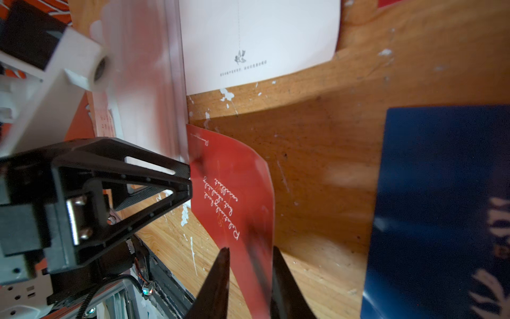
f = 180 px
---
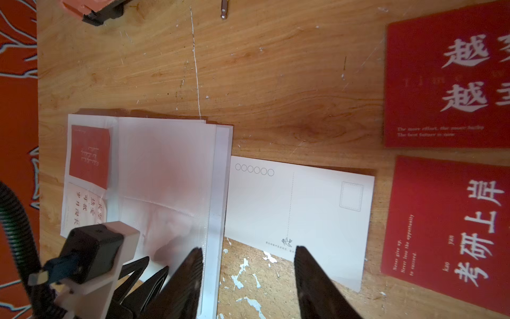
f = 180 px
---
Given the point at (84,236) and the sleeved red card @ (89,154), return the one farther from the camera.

the sleeved red card @ (89,154)

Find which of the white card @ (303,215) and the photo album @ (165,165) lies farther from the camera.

the photo album

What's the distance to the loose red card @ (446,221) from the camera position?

13.1 cm

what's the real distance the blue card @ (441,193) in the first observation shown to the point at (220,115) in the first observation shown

13.7 cm

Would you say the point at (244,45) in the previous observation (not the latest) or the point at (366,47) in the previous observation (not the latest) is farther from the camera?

the point at (244,45) in the previous observation (not the latest)

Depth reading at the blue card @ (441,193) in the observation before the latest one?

7.0 cm

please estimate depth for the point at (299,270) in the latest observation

9.2 cm

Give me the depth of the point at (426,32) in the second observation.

13.5 cm

